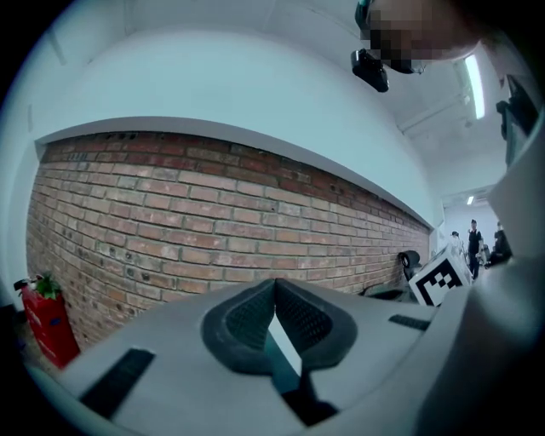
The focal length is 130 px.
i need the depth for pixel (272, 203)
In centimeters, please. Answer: 53.7 cm.
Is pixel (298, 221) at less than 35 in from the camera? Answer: Yes.
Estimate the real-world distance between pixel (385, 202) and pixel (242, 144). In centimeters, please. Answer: 115.7 cm.
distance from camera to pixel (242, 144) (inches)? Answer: 20.6 in.
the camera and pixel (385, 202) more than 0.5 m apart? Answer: Yes.
